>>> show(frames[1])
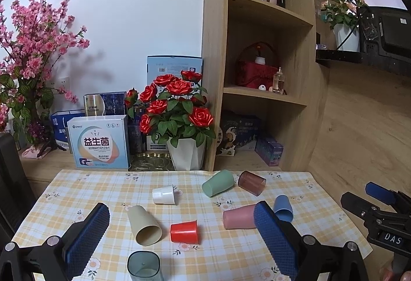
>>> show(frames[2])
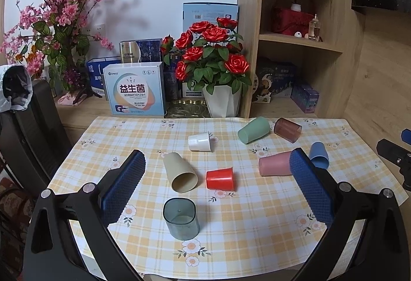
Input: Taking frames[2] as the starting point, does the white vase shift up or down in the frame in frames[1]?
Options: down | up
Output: down
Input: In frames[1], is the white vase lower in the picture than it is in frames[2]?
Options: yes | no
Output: yes
